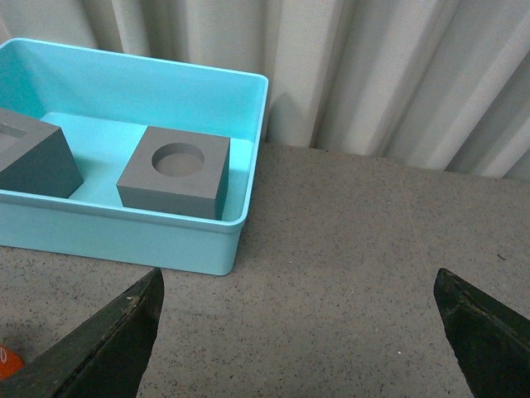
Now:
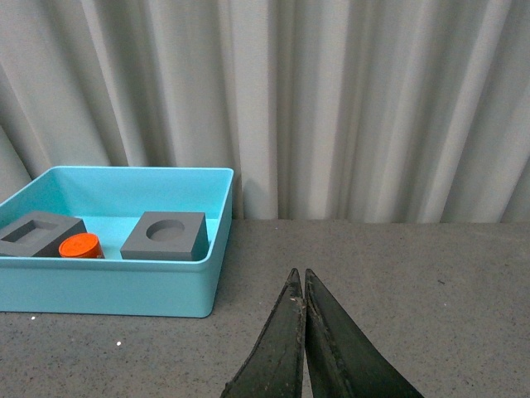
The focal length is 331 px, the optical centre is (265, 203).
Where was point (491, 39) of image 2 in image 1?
out of view
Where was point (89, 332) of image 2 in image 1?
[77, 280]
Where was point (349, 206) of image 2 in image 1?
[395, 141]
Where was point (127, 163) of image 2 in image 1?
[121, 48]
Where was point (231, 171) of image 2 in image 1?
[265, 79]
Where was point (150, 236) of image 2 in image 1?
[156, 165]
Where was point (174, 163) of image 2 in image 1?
[186, 57]
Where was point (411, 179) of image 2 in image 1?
[483, 120]
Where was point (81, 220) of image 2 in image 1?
[59, 129]
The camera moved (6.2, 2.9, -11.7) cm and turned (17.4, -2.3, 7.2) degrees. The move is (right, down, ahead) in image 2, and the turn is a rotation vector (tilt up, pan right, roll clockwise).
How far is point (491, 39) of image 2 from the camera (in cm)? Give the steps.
Match in image 1: out of view, so can't triangulate
Depth: about 45.7 cm
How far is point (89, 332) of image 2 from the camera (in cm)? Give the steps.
Match in image 1: (77, 280)
Lens distortion: small
Without the rotation = (77, 280) rotated by (-17.4, 2.3, -7.2) degrees = (88, 421)
Shift in y = 421 - 332 = 89 px
Pixels from centre = 421 - 203 = 218 px
Depth = (focal length * move down - pixels from centre * move ahead) / shift = (331 * 2.9 - 218 * (-11.7)) / 89 = (959.9 - (-2550.6)) / 89 = 3510.5 / 89 = 39.4 cm
